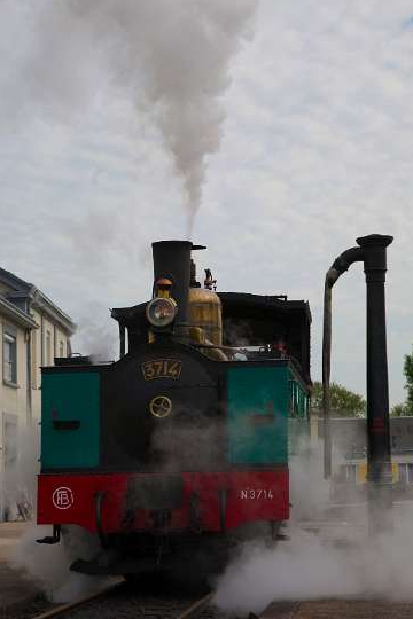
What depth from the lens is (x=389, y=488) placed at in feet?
33.7

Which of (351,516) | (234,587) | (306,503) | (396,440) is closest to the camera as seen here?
(234,587)

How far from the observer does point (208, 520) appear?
964cm

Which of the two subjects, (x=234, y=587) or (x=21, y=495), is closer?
(x=234, y=587)

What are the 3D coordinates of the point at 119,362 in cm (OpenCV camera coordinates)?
(-78, 48, 1008)

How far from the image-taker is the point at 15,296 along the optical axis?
3024 cm

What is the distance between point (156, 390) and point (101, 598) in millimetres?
1918

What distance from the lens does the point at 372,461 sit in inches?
411

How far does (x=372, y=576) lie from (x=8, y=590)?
3404 mm

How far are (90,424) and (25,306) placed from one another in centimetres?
2065

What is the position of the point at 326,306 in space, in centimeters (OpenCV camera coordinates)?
(121, -3, 1128)

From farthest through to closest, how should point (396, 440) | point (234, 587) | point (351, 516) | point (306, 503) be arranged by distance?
point (396, 440), point (351, 516), point (306, 503), point (234, 587)

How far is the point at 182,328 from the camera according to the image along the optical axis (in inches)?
406

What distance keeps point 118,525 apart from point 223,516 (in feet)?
3.01

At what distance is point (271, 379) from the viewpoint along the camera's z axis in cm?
989

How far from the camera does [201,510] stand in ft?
31.7

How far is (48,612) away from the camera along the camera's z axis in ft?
28.9

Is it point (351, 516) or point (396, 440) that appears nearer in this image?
point (351, 516)

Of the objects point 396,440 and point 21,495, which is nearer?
point 21,495

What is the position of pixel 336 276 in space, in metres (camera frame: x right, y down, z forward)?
(1.31, -0.33, 11.16)

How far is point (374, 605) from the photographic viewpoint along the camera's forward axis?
836 centimetres

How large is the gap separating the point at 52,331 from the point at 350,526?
21094mm

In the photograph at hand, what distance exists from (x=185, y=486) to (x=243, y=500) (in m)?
0.52
